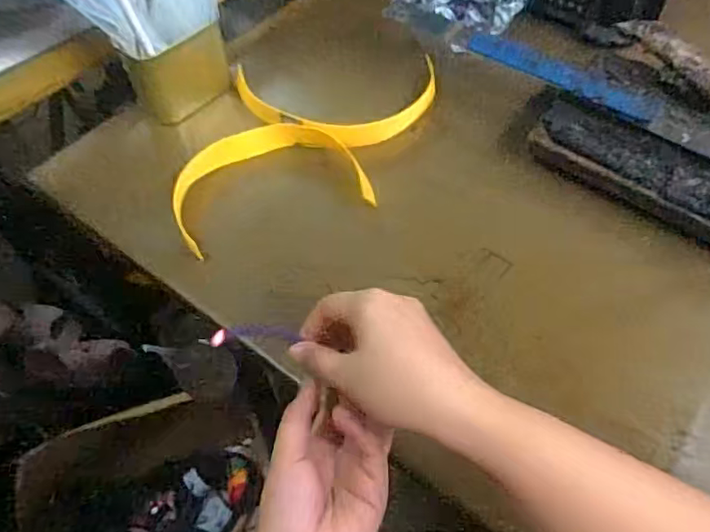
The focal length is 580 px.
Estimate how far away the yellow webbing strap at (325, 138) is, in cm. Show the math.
Endpoints: (175, 178), (435, 97)
Physical span ≈ 26.5 cm
Apparent span = sqrt((435 - 175)^2 + (178 - 97)^2) = 272 px
Depth = focal length * physical span / apparent span = 580 * 26.5 / 272 = 56.5 cm
